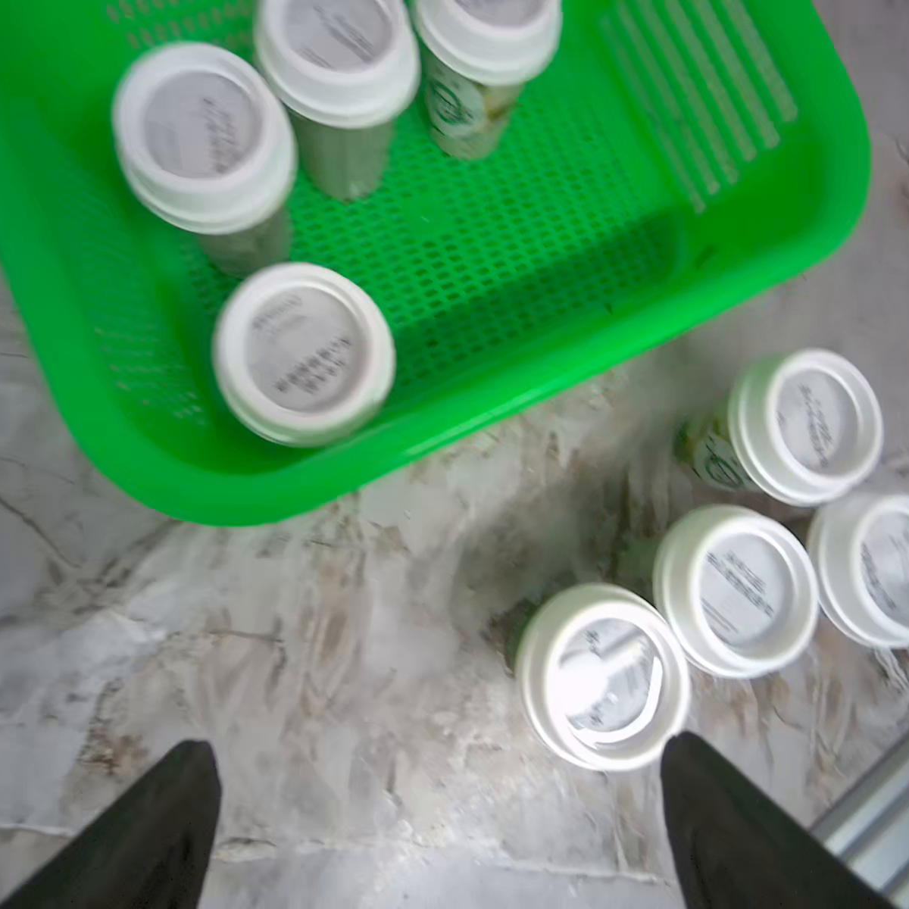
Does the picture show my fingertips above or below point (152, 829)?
above
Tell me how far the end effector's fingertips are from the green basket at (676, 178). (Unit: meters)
approximately 0.343 m
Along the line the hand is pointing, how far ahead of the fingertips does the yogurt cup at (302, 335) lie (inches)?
approximately 5.9 in
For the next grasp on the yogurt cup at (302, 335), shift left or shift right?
left
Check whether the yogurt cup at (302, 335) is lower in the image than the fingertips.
no
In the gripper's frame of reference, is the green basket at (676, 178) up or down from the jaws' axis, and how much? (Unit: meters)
0.096 m up
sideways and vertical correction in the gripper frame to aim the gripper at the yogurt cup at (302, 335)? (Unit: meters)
0.056 m left and 0.038 m up
